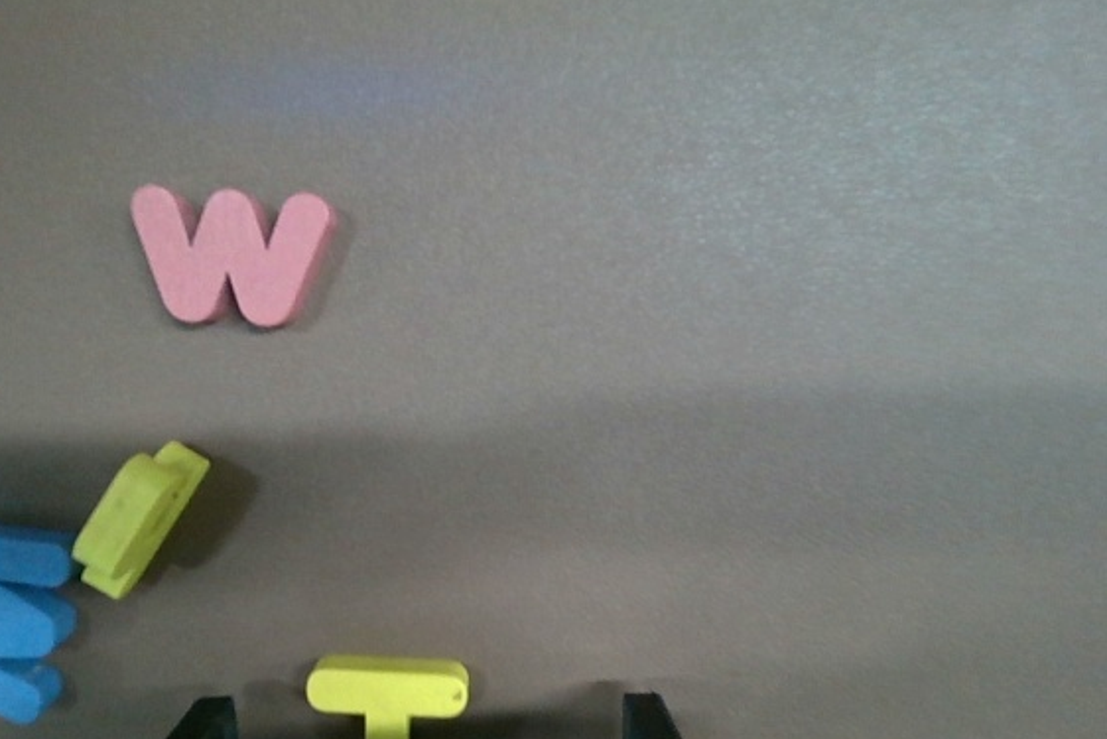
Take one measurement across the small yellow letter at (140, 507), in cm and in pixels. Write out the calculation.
Actual size: about 3.3 cm
Opposite edges: (91, 585), (181, 443)
Size in the image = sqrt((181 - 91)^2 + (585 - 443)^2) = 168 px
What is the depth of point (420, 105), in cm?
14.2
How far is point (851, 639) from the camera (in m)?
0.154
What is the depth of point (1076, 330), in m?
0.145
